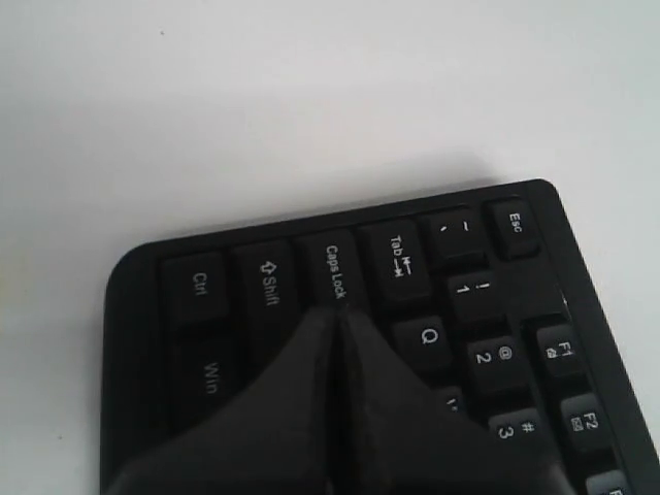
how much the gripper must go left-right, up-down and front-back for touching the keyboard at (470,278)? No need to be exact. Right: 40mm, up: 8mm, forward: 31mm.
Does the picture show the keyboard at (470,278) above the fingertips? Yes.
